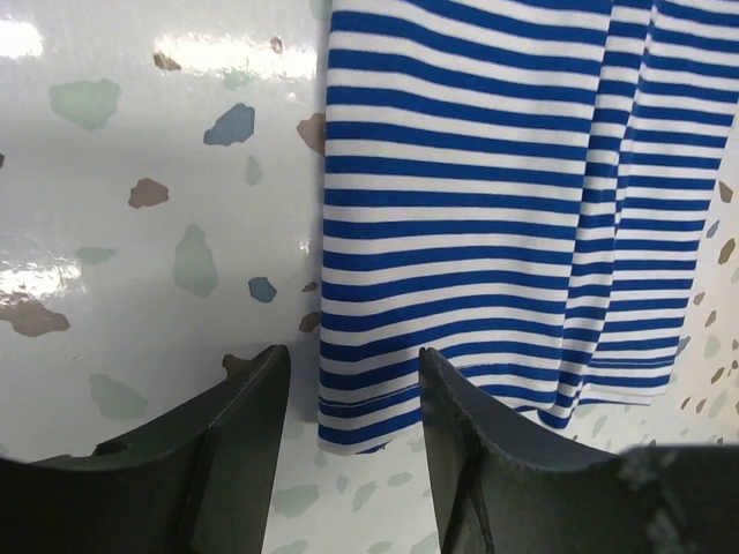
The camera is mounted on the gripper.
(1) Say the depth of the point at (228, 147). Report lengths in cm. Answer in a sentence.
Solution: I'd say 12.6 centimeters.
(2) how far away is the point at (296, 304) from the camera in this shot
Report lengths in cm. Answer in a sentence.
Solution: It's roughly 14.9 centimeters from the lens.
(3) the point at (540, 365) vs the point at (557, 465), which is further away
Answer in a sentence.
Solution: The point at (540, 365) is more distant.
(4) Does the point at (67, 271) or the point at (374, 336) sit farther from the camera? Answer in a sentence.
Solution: That's the point at (374, 336).
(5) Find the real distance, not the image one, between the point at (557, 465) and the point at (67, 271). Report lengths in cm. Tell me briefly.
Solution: Estimated: 12.4 centimeters.
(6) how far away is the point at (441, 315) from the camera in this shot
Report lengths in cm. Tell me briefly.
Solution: Somewhere near 16.5 centimeters.
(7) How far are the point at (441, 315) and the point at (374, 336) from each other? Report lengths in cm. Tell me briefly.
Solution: roughly 2.8 centimeters
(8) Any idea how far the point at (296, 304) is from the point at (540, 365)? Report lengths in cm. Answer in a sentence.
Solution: I'd say 10.3 centimeters.
